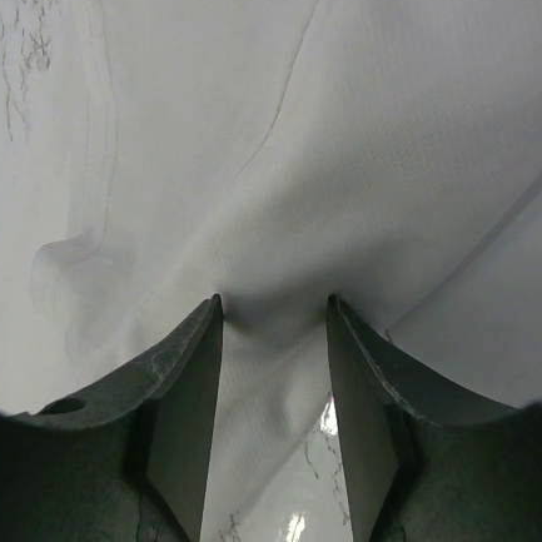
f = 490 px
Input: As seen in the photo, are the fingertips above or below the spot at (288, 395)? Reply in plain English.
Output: In the photo, the fingertips are above the spot at (288, 395).
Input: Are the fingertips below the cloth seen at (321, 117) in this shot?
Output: Yes.
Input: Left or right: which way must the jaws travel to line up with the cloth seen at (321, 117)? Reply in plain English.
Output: My answer: right.
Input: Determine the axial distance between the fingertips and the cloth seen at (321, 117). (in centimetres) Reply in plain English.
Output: 3.9 centimeters along the approach axis.
